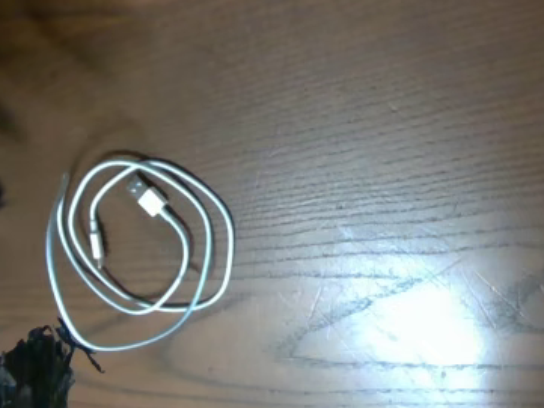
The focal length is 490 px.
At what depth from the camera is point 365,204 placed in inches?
10.73

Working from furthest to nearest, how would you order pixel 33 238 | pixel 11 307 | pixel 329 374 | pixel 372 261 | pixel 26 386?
pixel 11 307 → pixel 33 238 → pixel 329 374 → pixel 372 261 → pixel 26 386

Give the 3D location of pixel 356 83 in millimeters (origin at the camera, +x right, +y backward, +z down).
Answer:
(44, -251, -63)

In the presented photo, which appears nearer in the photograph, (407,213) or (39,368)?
(39,368)

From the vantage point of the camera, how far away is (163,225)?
31.5 centimetres

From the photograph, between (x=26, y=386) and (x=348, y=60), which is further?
(x=348, y=60)

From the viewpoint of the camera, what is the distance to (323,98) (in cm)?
25.9

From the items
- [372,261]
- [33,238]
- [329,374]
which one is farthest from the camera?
[33,238]

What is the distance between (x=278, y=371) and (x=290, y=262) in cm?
8.4

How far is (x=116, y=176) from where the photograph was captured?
1.025 feet

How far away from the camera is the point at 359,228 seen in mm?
279

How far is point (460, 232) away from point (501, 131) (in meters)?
0.059

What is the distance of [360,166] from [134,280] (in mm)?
174

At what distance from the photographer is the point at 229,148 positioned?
0.932 feet

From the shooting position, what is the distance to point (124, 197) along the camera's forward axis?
31.7 centimetres

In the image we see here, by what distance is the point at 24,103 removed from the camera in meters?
0.312

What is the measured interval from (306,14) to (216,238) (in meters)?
0.143

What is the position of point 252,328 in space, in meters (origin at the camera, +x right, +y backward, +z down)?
(-0.012, -0.325, 0.082)

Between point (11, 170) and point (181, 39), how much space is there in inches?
6.11

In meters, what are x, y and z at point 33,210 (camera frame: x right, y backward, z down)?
(-0.161, -0.341, 0.004)

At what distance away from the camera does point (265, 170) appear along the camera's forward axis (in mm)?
283

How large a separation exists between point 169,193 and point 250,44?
0.343 feet

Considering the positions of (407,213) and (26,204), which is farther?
(26,204)
